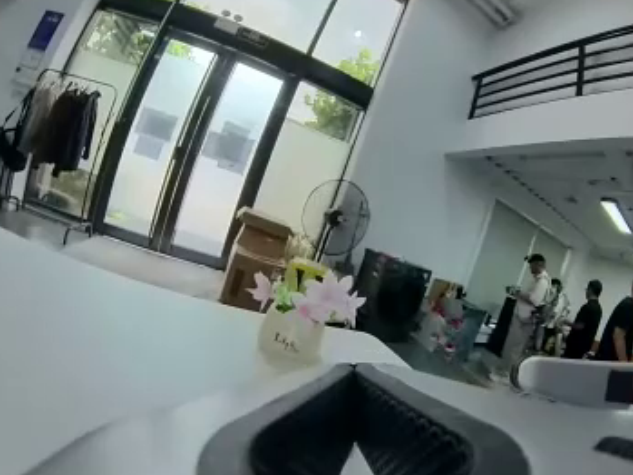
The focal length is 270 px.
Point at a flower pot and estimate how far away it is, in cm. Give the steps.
Position in the image: (296, 341)
Edge pixels: (262, 328), (322, 342)
Size in pixels = √((322 − 262)² + (342 − 328)²) = 62 px
Actual size ≈ 11.5 cm
Distance = focal length × actual size / size in pixels = 270 × 11.5 / 62 = 50.1 cm
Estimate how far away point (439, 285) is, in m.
3.743
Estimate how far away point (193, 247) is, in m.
2.850
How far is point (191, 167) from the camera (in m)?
2.705
